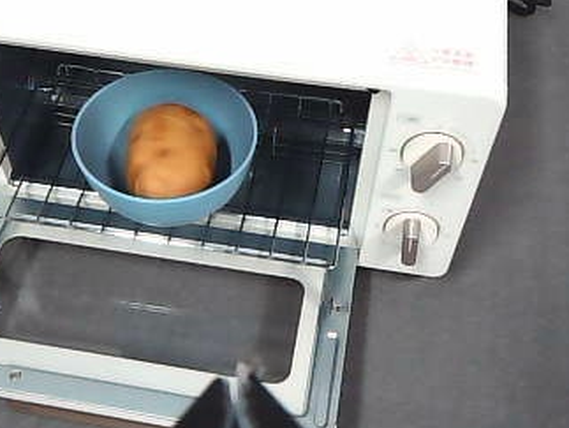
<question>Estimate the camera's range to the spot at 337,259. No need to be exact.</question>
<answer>approx. 58 cm</answer>
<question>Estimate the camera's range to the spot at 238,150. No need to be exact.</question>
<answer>approx. 53 cm</answer>
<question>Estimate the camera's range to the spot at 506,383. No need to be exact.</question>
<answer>approx. 57 cm</answer>
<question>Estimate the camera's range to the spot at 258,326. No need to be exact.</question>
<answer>approx. 59 cm</answer>
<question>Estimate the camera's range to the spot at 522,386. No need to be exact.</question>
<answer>approx. 57 cm</answer>
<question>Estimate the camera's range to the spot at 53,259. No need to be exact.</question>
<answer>approx. 61 cm</answer>
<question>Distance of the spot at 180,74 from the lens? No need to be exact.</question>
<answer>approx. 52 cm</answer>
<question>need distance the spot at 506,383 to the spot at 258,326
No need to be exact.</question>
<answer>approx. 18 cm</answer>
